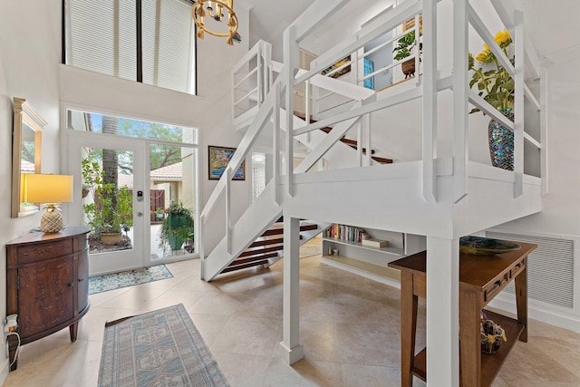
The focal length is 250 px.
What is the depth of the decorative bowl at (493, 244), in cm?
164.6
